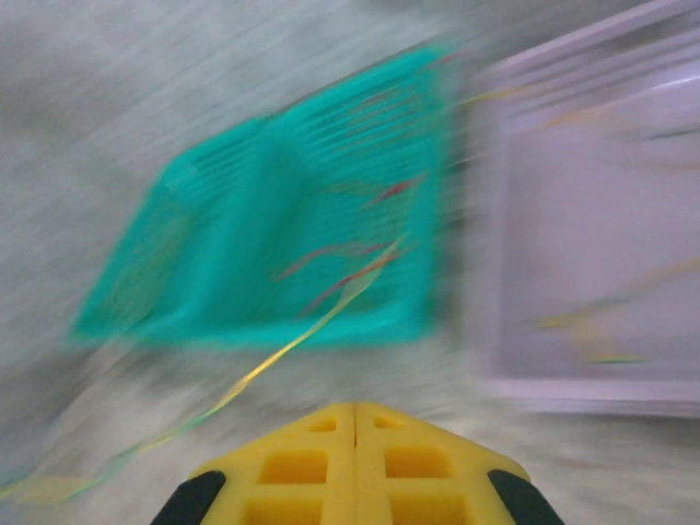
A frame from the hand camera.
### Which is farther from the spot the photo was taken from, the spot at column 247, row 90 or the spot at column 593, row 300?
spot at column 247, row 90

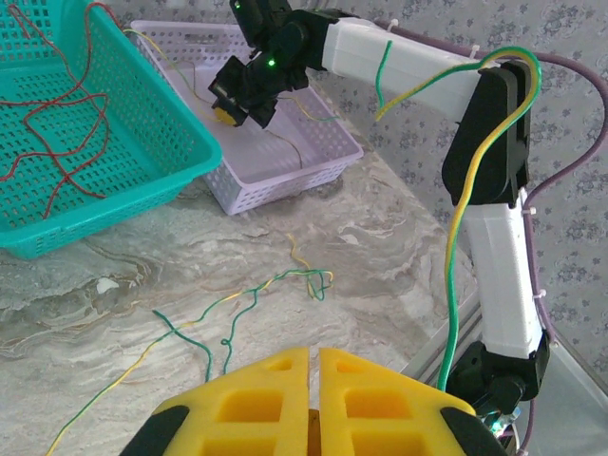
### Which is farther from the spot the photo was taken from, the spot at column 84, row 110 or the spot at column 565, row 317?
spot at column 565, row 317

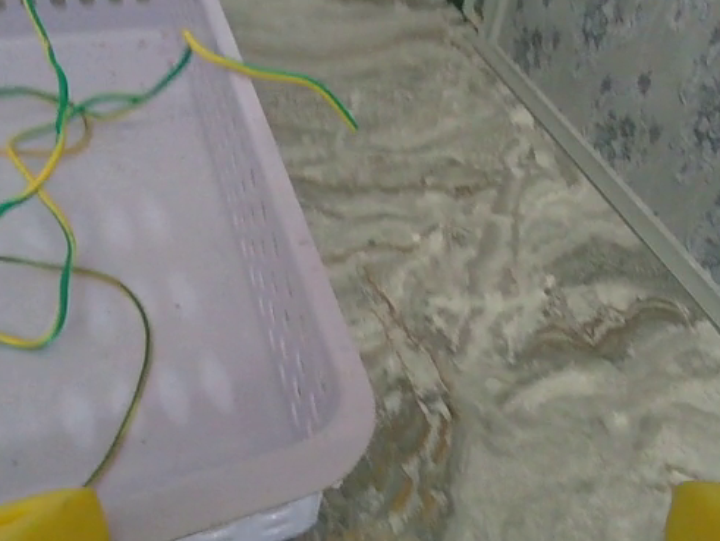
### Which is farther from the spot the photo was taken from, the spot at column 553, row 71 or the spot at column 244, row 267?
spot at column 553, row 71

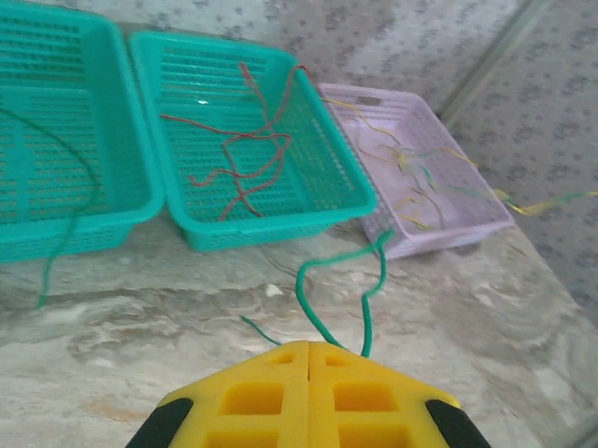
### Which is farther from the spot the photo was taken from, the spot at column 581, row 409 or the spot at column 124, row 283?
spot at column 581, row 409

